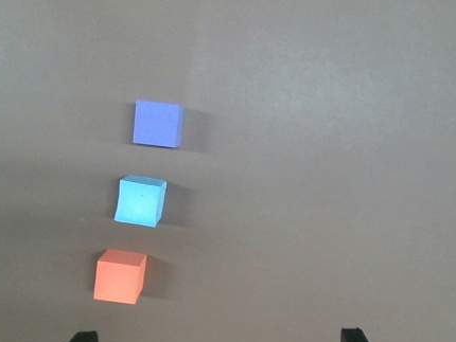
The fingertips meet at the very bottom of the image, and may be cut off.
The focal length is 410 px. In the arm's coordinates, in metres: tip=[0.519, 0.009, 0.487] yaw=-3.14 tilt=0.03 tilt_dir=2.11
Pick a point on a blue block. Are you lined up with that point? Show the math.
Blue block: at (142, 194)
Where the gripper would land: (232, 181)
Offset right in the image ≈ -0.127 m
Offset up in the image ≈ -0.009 m
Image right, in the arm's axes = (cos(yaw), sin(yaw)) = (cos(-3.14), sin(-3.14)) = (-1.000, -0.002)
Image up, in the arm's axes = (-sin(yaw), cos(yaw)) = (0.002, -1.000)
Move = offset right × image right + offset up × image up = -0.127 × (-1.000, -0.002) + (-0.009) × (0.002, -1.000) = (0.127, 0.009) m
New position = tip + move = (0.519, 0.009) + (0.127, 0.009) = (0.646, 0.018) m
Length of the move = √(0.127² + 0.009²) = 0.127 m
Lined up (within 0.02 m)? 0.127 ≥ 0.02, so no
